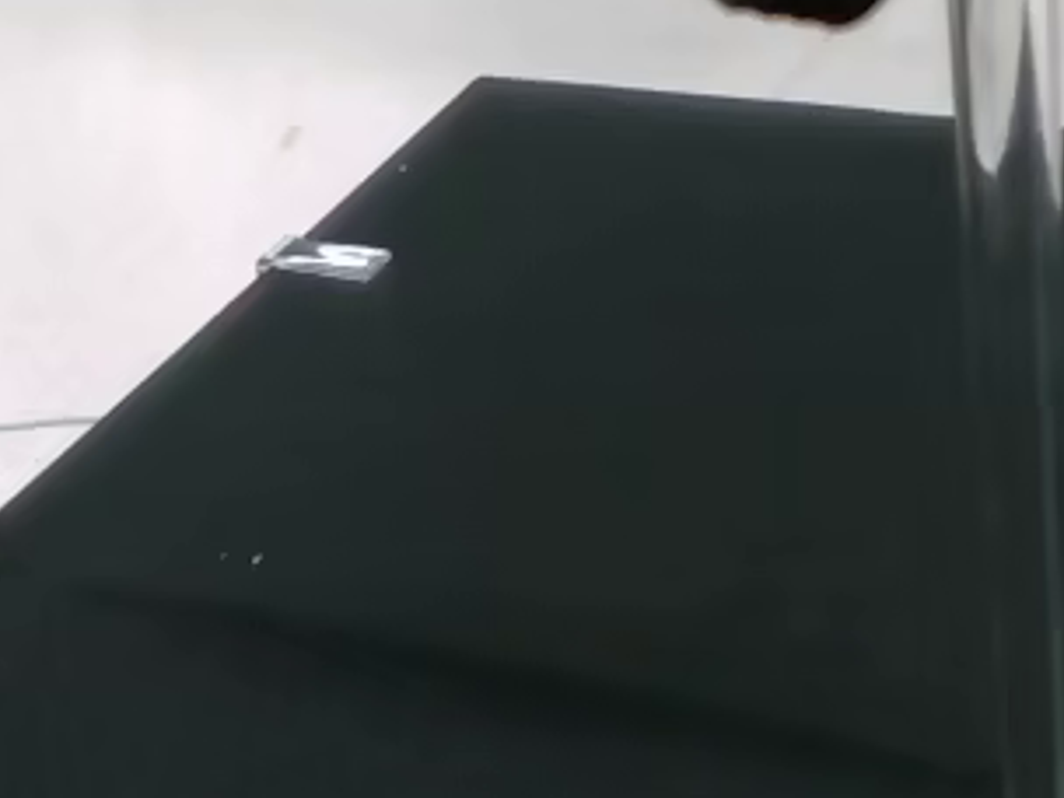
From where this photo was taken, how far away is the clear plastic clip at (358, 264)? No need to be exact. About 30 inches
